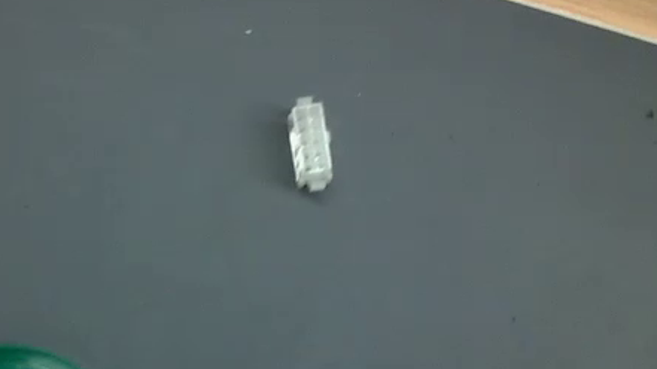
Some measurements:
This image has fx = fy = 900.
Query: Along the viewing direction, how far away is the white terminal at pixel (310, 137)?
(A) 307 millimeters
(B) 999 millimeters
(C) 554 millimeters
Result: (A) 307 millimeters
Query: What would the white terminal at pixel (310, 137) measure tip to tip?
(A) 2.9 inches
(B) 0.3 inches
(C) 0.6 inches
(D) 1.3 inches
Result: (D) 1.3 inches
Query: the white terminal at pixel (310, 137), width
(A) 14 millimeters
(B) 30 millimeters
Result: (A) 14 millimeters
